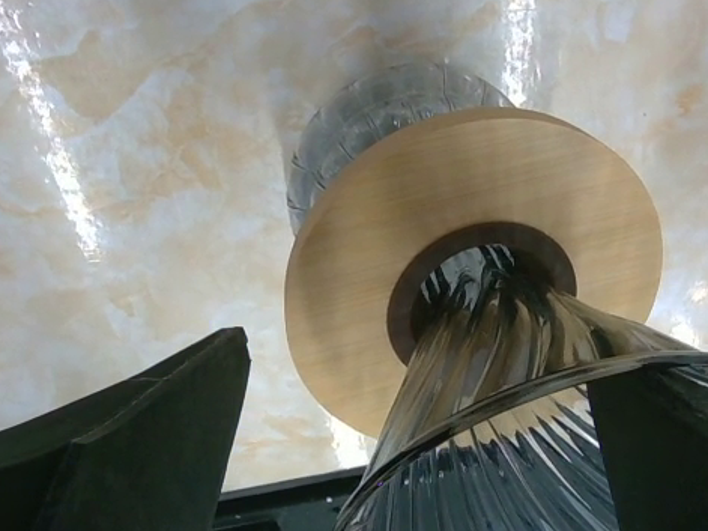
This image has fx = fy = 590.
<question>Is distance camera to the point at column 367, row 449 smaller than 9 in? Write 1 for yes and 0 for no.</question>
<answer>0</answer>
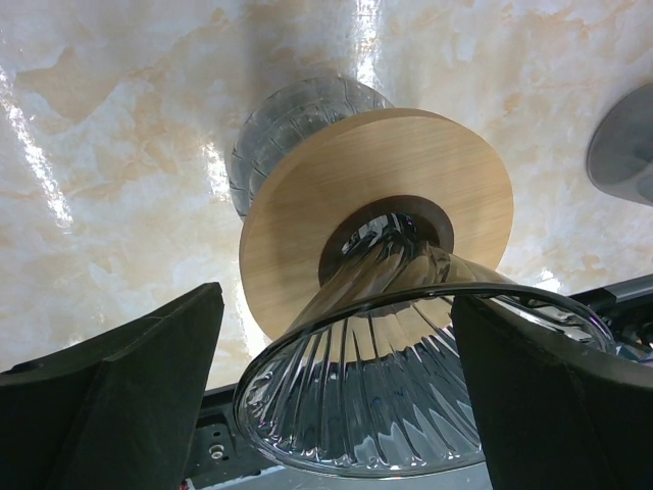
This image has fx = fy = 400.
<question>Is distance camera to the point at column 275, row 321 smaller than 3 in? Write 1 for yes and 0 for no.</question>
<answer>0</answer>
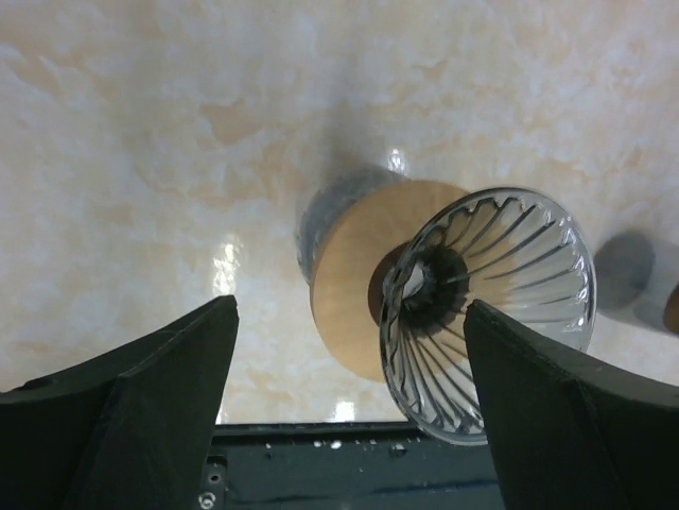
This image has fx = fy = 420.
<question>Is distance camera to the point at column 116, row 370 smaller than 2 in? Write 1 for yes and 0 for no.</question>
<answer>0</answer>
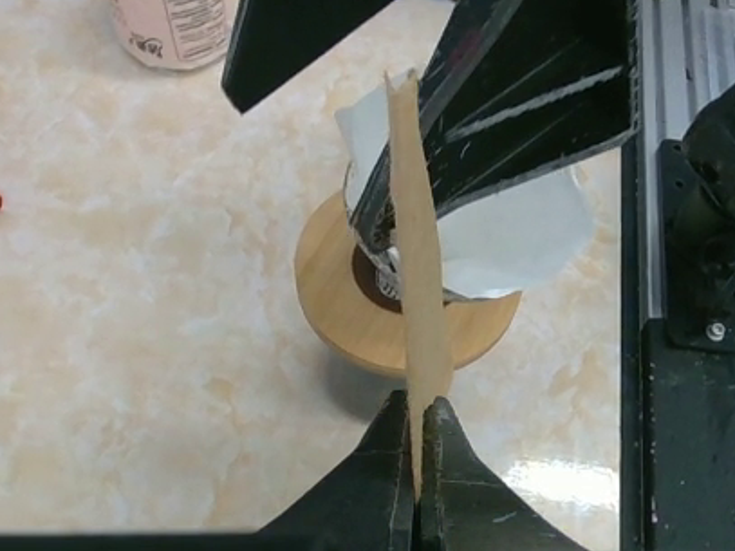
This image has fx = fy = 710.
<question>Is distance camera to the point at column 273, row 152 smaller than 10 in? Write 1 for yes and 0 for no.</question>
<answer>0</answer>
